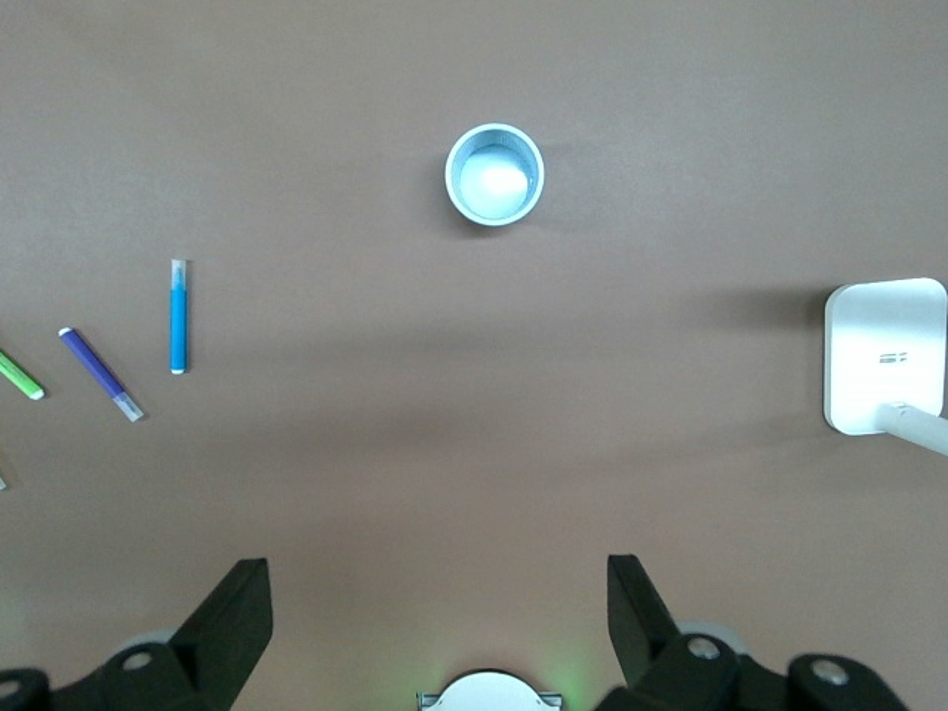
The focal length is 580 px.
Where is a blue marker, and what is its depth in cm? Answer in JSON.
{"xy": [74, 341], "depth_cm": 65.9}
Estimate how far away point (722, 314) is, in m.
0.630
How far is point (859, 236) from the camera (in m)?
0.607
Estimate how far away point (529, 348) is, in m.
0.648
